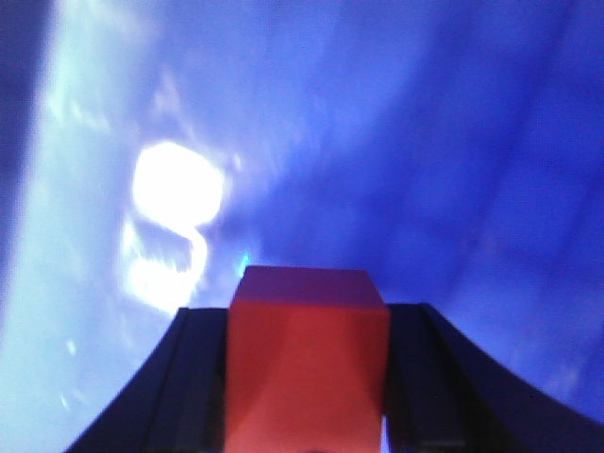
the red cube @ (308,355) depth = 9.8 centimeters
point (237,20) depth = 16.8 centimeters
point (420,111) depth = 17.9 centimeters
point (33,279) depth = 18.4 centimeters
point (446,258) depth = 18.8 centimeters
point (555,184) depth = 18.4 centimeters
